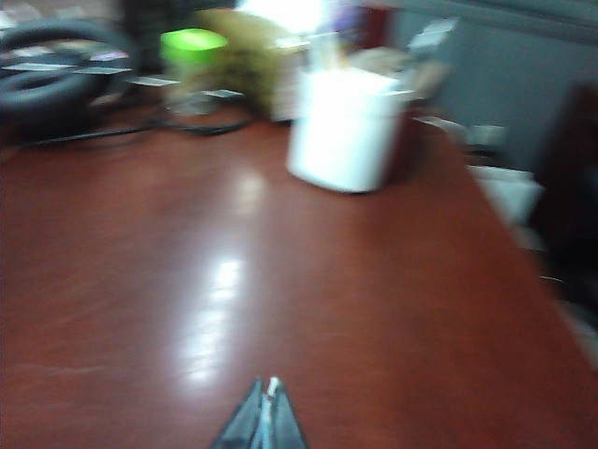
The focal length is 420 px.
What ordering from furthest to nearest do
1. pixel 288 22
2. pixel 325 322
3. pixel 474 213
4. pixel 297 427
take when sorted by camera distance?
pixel 288 22 → pixel 474 213 → pixel 325 322 → pixel 297 427

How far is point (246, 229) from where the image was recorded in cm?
33.7

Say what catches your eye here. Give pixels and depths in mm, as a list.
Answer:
- blurred pen holder [345,130]: 368 mm

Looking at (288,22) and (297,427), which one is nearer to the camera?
(297,427)

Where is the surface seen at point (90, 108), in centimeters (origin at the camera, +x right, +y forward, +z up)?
(-20.2, 42.0, 11.3)

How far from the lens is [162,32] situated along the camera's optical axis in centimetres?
53.0

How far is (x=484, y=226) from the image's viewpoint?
386mm

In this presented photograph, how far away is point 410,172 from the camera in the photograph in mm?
454

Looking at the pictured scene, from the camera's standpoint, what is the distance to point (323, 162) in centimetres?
39.4

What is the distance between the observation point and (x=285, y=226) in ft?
1.136

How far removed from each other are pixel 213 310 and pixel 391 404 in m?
0.117

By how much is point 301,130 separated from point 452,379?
0.832 feet

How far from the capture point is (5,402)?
20.4 centimetres

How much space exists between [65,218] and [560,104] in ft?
5.683

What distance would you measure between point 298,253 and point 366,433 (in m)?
0.139

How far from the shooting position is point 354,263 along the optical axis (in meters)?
0.319

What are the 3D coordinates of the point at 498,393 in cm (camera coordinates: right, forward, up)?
(11.4, 24.2, -9.6)

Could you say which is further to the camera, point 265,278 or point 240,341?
point 265,278
